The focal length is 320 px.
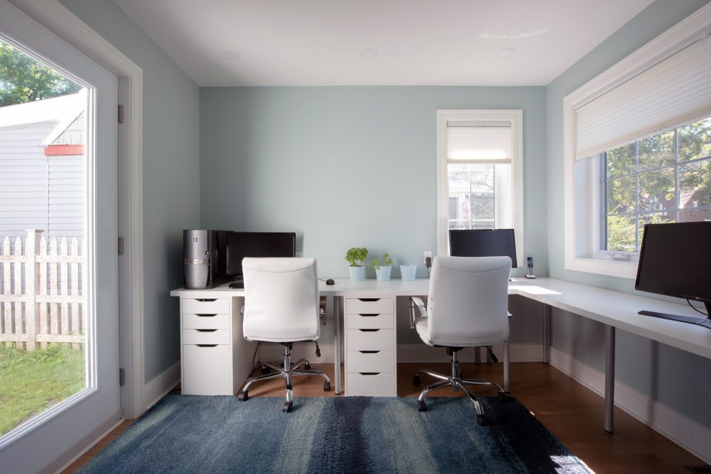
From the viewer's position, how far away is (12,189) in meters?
1.49

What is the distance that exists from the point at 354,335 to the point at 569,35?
8.87ft

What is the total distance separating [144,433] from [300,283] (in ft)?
4.26

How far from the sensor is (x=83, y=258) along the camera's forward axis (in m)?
1.88

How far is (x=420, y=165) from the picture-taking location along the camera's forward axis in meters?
3.13

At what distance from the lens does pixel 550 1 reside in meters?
2.00

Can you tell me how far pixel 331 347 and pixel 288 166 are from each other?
1810mm

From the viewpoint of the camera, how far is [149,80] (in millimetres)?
2359

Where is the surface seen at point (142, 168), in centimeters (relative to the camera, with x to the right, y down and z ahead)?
(-148, -48, 224)

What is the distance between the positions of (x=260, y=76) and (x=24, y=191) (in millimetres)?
2011

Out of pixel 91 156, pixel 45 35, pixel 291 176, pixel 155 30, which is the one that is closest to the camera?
pixel 45 35

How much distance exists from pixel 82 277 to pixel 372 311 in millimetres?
1827

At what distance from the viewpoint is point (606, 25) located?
223 centimetres

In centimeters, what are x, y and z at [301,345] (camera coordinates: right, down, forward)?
(-52, 106, 312)

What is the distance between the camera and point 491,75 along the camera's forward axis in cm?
294

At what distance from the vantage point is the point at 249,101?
124 inches

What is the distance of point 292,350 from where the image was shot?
3.13 meters

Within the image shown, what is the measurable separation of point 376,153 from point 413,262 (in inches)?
44.2

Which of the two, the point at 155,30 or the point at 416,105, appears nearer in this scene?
the point at 155,30

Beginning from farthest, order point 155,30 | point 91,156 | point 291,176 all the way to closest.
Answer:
1. point 291,176
2. point 155,30
3. point 91,156

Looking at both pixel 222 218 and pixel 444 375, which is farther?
pixel 222 218

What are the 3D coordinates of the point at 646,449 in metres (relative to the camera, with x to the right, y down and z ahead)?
(1.62, 1.19, 1.79)

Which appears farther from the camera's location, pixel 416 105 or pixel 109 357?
pixel 416 105
